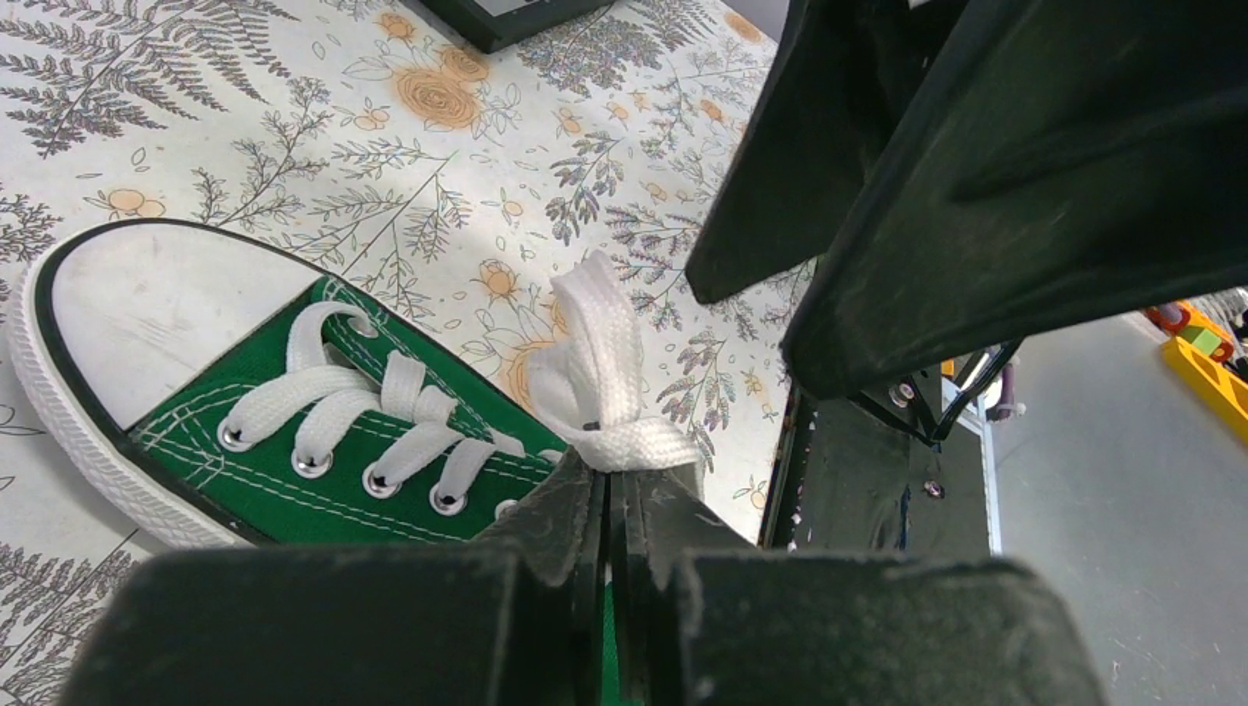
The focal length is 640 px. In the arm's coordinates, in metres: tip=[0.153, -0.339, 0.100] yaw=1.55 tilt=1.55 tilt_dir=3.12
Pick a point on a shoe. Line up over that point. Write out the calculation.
Shoe: at (262, 412)
Going straight down, the gripper lands at: (618, 439)
Error right in the picture ≈ -0.078 m
Error up in the picture ≈ 0.006 m
Picture right, in the arm's axes = (cos(yaw), sin(yaw)) = (cos(1.55), sin(1.55)) = (0.021, 1.000)
Picture up, in the arm's axes = (-sin(yaw), cos(yaw)) = (-1.000, 0.021)
Move = error right × picture right + error up × picture up = -0.078 × (0.021, 1.000) + 0.006 × (-1.000, 0.021) = (-0.008, -0.078) m
Goal = tip + move = (0.153, -0.339) + (-0.008, -0.078) = (0.145, -0.417) m
Distance to move = √((-0.008)² + (-0.078)²) = 0.078 m
Lined up to begin with (within 0.02 m)? 0.078 ≥ 0.02, so no
